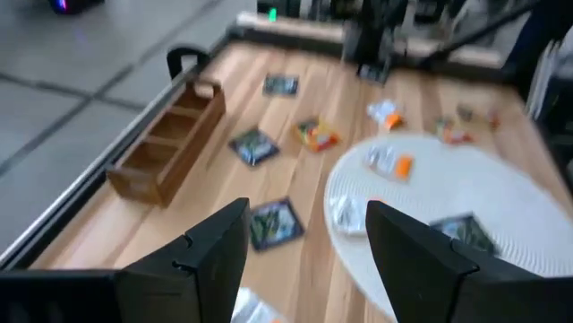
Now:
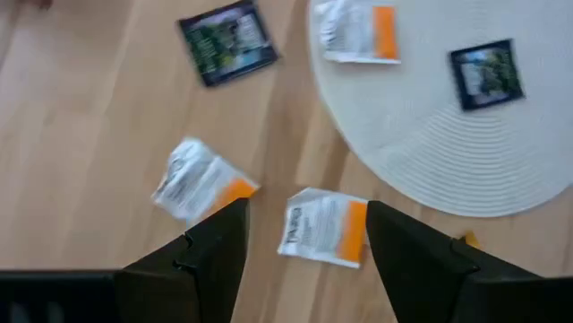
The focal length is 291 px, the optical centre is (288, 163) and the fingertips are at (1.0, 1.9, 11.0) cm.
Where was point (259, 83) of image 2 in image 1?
[292, 249]
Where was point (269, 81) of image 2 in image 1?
[298, 247]
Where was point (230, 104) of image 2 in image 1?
[272, 263]
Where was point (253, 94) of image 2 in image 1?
[288, 256]
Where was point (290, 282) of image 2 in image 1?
out of view
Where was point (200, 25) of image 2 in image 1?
[255, 213]
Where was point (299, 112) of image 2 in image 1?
[321, 268]
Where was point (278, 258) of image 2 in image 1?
out of view
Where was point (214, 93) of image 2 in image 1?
[262, 256]
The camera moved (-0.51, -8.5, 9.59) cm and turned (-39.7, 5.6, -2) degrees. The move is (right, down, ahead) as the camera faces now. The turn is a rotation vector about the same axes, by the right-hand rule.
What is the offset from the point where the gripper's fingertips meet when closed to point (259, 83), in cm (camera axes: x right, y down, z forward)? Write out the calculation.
In image 1: (292, 249)
Lens distortion: small
Corrected for the turn = (292, 249) rotated by (39.7, -5.6, 2) degrees = (262, 37)
Disparity in y = 37 − 83 = -46 px
Pixels from centre = 37 − 163 = -126 px
Depth = (focal length × move down − pixels from centre × move ahead) / disparity = (291 × (-8.5) − (-126) × 9.59) / (-46) = (-2473.5 − (-1208.34)) / (-46) = -1265.16 / (-46) = 27.5 cm
Right of the camera = (x − centre x) × depth / focal length = (259 − 288) × 27.5 / 291 = -2.7 cm
Down from the camera = (y − centre y) × depth / focal length = (83 − 163) × 27.5 / 291 = -7.6 cm
From the fingertips = (right, down, depth) − fingertips = (-2.7, -7.6, 27.5) − (1.0, 1.9, 11.0) = (-3.7, -9.5, 16.5) cm
Would the fingertips close on that exact spot? no
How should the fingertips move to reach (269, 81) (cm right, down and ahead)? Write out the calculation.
In image 1: (298, 247)
Lens distortion: small
Corrected for the turn = (298, 247) rotated by (39.7, -5.6, 2) degrees = (269, 35)
Disparity in y = 35 − 81 = -46 px
Pixels from centre = 35 − 163 = -128 px
Depth = (focal length × move down − pixels from centre × move ahead) / disparity = (291 × (-8.5) − (-128) × 9.59) / (-46) = (-2473.5 − (-1227.52)) / (-46) = -1245.98 / (-46) = 27.1 cm
Right of the camera = (x − centre x) × depth / focal length = (269 − 288) × 27.1 / 291 = -1.8 cm
Down from the camera = (y − centre y) × depth / focal length = (81 − 163) × 27.1 / 291 = -7.6 cm
From the fingertips = (right, down, depth) − fingertips = (-1.8, -7.6, 27.1) − (1.0, 1.9, 11.0) = (-2.8, -9.5, 16.1) cm
Would the fingertips close on that exact spot? no
